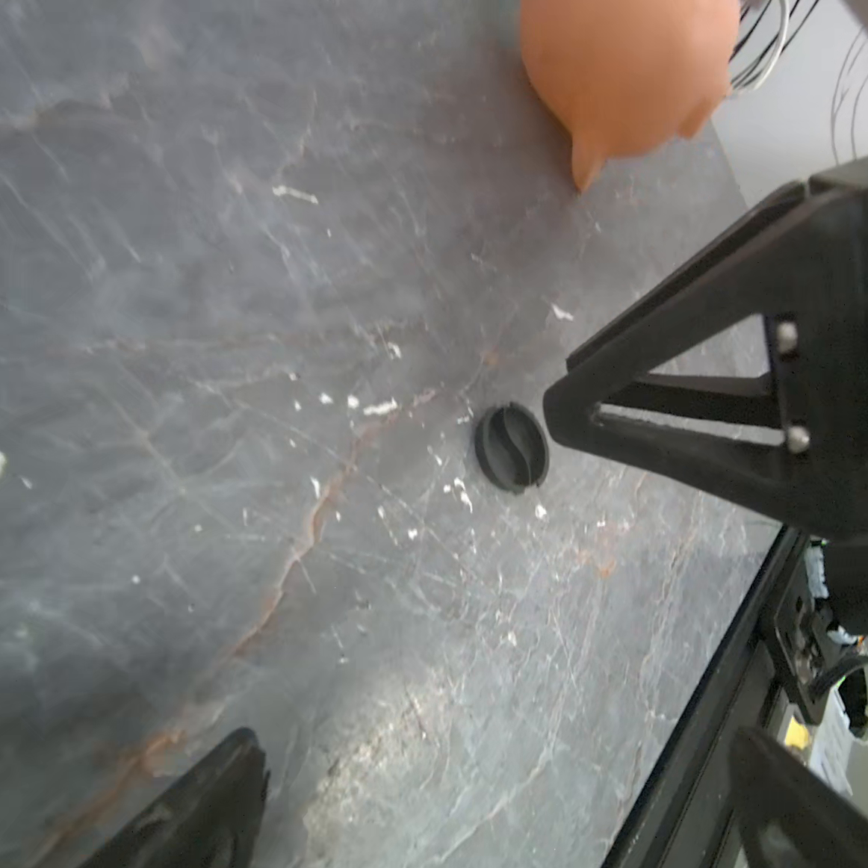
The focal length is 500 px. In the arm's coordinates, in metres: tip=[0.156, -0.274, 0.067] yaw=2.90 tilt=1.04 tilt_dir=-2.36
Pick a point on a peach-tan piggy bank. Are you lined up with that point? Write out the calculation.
Peach-tan piggy bank: at (626, 63)
Going straight down, the gripper lands at: (346, 712)
Error right in the image ~ 0.089 m
Error up in the image ~ 0.265 m
Image right, in the arm's axes = (cos(yaw), sin(yaw)) = (cos(2.90), sin(2.90)) = (-0.971, 0.239)
Image up, in the arm's axes = (-sin(yaw), cos(yaw)) = (-0.239, -0.971)
Move = error right * image right + error up * image up = 0.089 * (-0.971, 0.239) + 0.265 * (-0.239, -0.971) = (-0.150, -0.236) m
Goal = tip + move = (0.156, -0.274) + (-0.150, -0.236) = (0.006, -0.510) m
Length of the move = sqrt((-0.150)**2 + (-0.236)**2) = 0.280 m
Lined up (within 0.02 m)? 0.280 >= 0.02, so no
